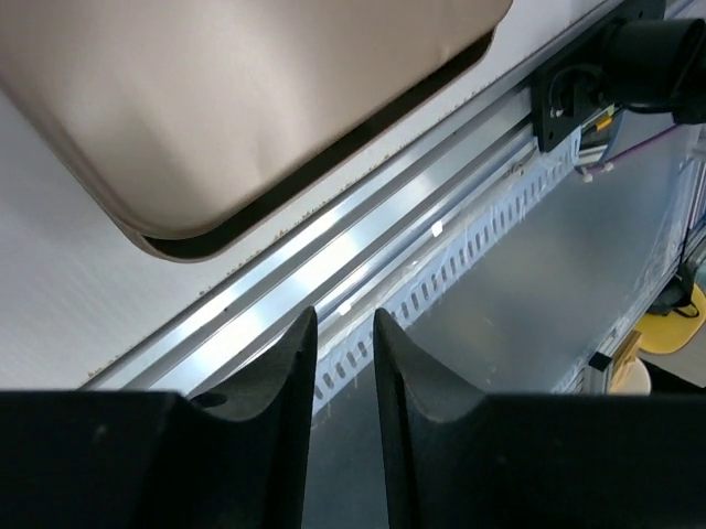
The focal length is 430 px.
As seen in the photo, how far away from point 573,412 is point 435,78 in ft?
0.560

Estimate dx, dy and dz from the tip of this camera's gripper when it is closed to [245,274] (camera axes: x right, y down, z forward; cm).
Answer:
(-5.4, -1.4, 7.8)

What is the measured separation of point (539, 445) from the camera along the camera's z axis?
0.032m

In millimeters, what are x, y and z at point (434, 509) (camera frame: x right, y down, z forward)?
(12, 36, 64)

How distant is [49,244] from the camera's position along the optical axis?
16.5cm

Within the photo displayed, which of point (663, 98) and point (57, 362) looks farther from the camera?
point (663, 98)

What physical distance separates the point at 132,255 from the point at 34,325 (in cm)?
4.6

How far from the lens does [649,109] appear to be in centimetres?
33.8

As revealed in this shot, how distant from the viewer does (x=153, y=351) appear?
210 mm

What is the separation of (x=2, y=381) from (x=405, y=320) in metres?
0.239

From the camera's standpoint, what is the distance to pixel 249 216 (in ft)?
0.487

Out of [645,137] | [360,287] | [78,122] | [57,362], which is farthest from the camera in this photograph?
[645,137]

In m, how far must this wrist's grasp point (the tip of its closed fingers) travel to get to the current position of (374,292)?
0.147

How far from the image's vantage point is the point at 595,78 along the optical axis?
34.7 centimetres

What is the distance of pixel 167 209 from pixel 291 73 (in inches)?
2.15

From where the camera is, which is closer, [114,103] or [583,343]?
[114,103]

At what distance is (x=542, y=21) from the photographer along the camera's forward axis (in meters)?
0.307

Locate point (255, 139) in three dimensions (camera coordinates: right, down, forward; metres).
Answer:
(-0.030, -0.038, 0.130)

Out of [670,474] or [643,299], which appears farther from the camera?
[643,299]

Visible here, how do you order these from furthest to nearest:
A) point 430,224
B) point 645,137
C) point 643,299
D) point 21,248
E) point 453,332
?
1. point 643,299
2. point 645,137
3. point 453,332
4. point 430,224
5. point 21,248

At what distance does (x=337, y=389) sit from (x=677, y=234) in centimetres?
72.6

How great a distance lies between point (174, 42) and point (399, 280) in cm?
22.4

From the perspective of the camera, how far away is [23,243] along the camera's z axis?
160 mm

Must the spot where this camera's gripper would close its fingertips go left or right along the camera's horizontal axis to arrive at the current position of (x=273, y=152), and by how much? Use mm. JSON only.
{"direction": "left", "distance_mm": 22}

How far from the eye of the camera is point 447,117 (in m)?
0.281

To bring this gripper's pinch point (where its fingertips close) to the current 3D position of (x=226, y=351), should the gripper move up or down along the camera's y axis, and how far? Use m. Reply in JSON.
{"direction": "down", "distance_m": 0.028}

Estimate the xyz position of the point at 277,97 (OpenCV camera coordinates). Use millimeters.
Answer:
(-23, -51, 129)
